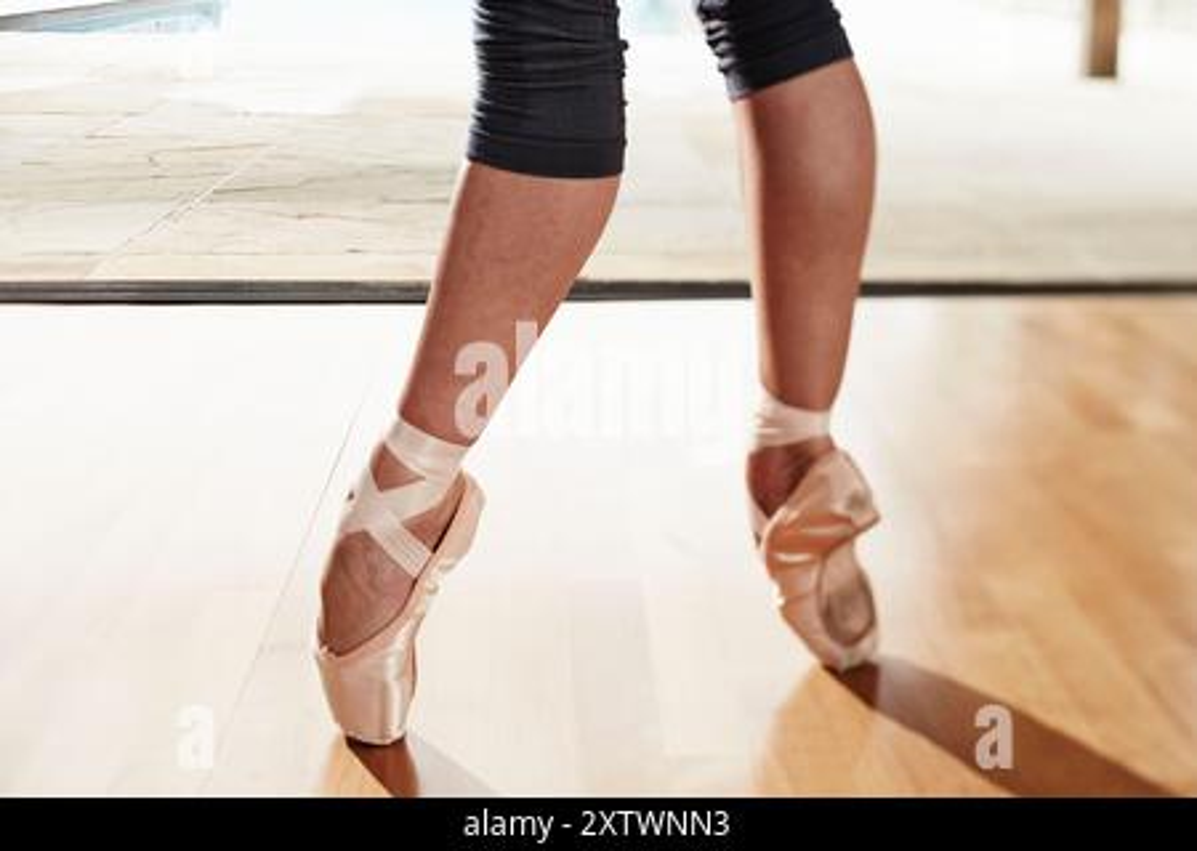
How much distance separates the camera from the pink satin pointe shoe at (392, 650)?
=> Estimated at 1.86 m.
How much distance separates the camera from the spot at (1057, 695)?
=> Estimated at 1.94 m.
How much distance separates the camera from the spot at (1121, 517)?
=> Estimated at 2.32 m.
How much distance separates the camera from the spot at (482, 636)?
=> Estimated at 2.04 m.
How much distance separates the camera from the spot at (570, 514)?
=> Estimated at 2.32 m.
Next, the distance between the pink satin pointe shoe at (392, 650) and the spot at (1121, 517).
=> That's roughly 0.77 m.
